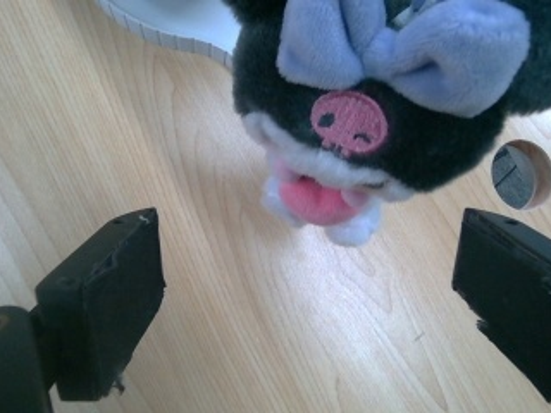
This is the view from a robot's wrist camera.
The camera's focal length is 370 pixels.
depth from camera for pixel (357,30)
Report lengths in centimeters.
8.3 centimeters

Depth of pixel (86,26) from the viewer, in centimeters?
21.9 centimeters

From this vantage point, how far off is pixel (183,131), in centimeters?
22.2 centimeters

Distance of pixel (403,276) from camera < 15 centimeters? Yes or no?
No

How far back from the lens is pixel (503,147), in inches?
10.3 inches

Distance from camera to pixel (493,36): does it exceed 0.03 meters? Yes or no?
Yes

